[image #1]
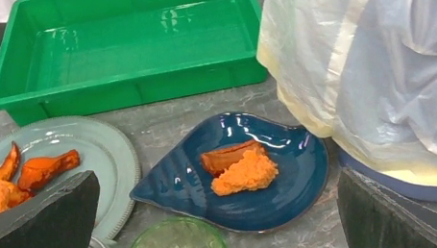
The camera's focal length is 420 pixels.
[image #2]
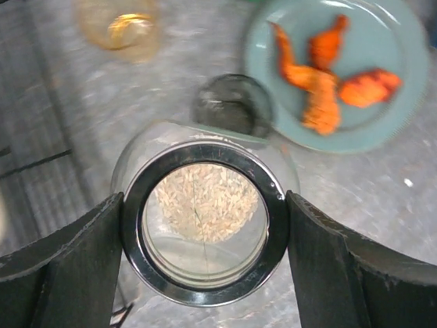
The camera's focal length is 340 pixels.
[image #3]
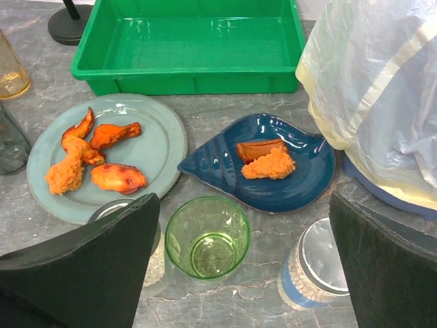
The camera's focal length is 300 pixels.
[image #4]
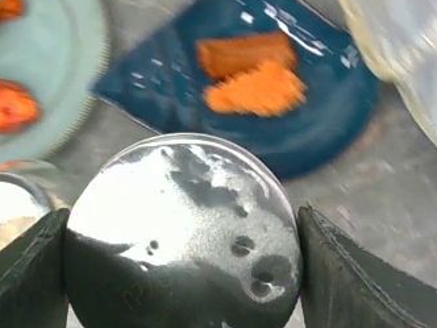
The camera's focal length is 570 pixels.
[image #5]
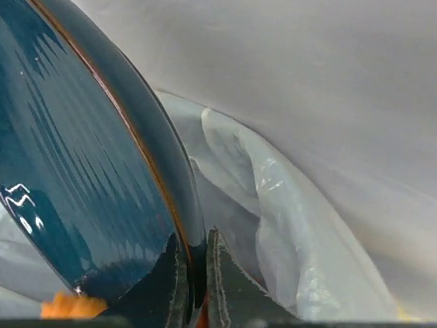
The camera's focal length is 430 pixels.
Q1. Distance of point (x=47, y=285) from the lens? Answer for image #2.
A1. 0.068 m

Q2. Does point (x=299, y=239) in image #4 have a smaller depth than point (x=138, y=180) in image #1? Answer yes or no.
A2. yes

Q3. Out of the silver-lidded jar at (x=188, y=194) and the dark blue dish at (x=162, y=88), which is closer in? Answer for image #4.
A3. the silver-lidded jar

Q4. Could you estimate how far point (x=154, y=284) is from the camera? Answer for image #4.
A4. 0.128 m

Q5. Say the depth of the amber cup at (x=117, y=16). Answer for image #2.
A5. 0.422 m

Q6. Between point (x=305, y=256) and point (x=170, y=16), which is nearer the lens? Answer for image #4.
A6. point (x=305, y=256)

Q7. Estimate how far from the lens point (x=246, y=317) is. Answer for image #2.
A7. 0.435 m

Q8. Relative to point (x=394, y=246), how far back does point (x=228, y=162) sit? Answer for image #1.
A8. 0.357 m

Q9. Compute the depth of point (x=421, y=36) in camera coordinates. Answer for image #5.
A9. 0.121 m

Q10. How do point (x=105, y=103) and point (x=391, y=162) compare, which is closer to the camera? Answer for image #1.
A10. point (x=391, y=162)

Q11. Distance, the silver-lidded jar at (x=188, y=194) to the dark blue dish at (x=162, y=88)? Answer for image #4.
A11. 0.318 m

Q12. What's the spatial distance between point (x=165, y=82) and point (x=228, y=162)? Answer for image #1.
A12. 0.147 m

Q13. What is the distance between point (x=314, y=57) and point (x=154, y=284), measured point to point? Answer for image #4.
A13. 0.339 m

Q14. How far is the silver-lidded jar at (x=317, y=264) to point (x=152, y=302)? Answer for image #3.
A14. 0.217 m

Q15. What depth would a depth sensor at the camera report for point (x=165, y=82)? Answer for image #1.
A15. 0.535 m

